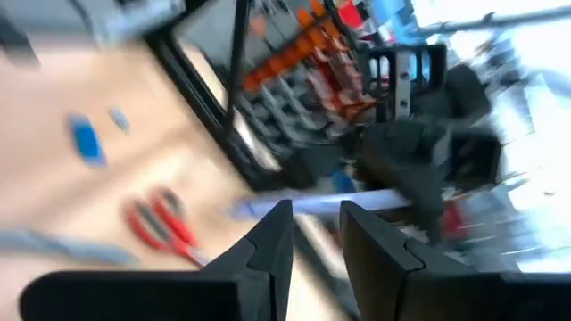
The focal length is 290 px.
- Which gripper side, left or right, should face the red-handled scissors @ x=155, y=221 for a sideways push, as the camera sees it?
- left
- If the image is rotated 180 degrees, which side of the grey pen @ x=20, y=239 does the red-handled scissors @ x=155, y=221 end up on: left or right?
- left
- Would cropping away the right half of the photo leave the grey pen @ x=20, y=239 in it?
- yes
- Would a stick that only spans the distance from the camera to the grey pen @ x=20, y=239 be long enough to touch the red-handled scissors @ x=155, y=221 from the camera?
- no
